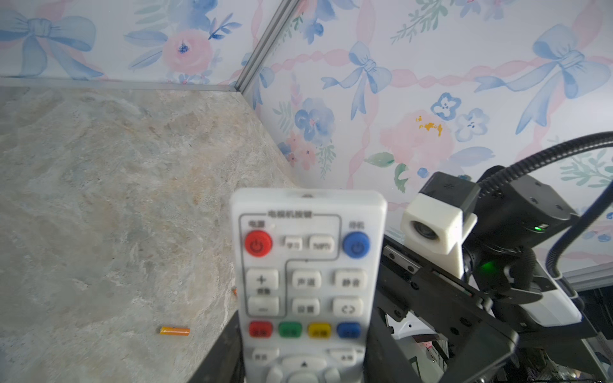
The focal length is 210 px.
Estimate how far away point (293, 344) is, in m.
0.08
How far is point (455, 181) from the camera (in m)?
0.15
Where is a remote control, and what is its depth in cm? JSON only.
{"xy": [307, 236], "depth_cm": 6.9}
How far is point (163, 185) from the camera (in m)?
0.44
